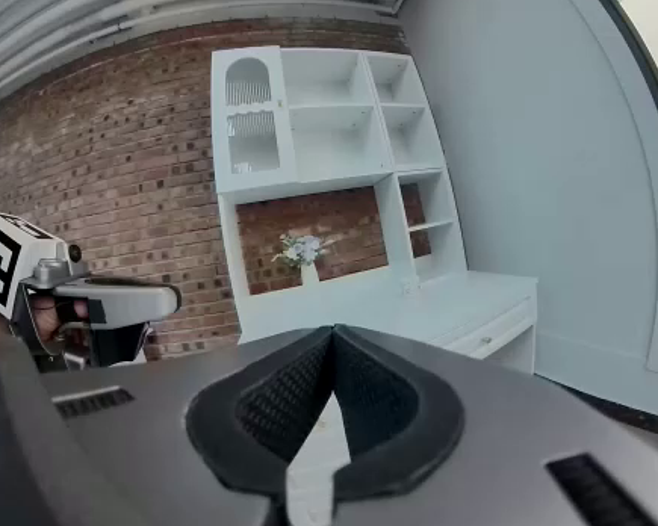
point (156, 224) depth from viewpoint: 100.2 centimeters
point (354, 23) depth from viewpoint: 110.0 centimeters
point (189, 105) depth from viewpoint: 96.2 centimeters
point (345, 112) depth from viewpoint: 89.3 centimeters
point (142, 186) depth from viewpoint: 96.6 centimeters
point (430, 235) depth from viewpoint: 118.3 centimeters
